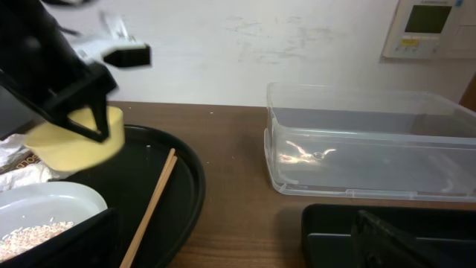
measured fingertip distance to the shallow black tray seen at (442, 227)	31.2 cm
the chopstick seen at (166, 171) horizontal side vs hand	left
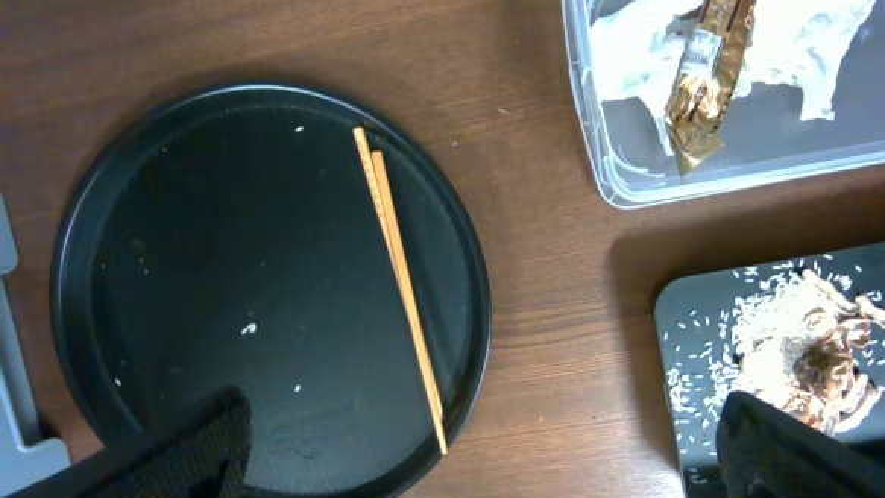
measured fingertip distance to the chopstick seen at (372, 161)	31.8 cm
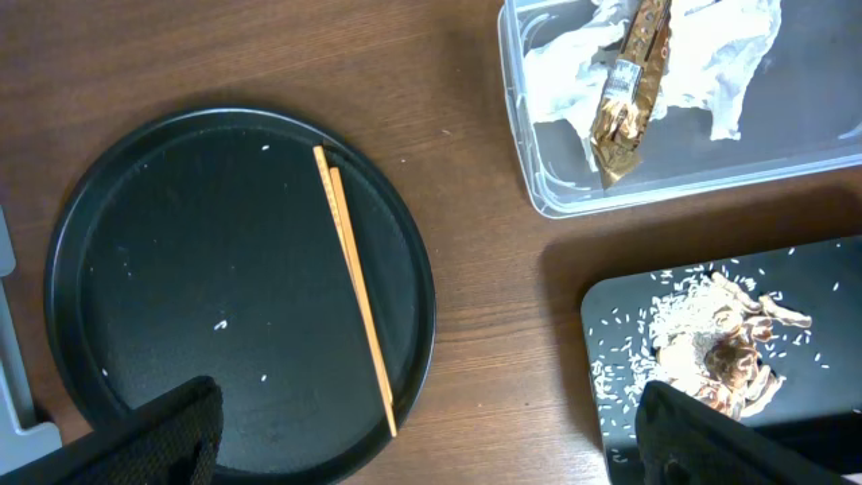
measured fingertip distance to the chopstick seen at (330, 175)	31.9 cm
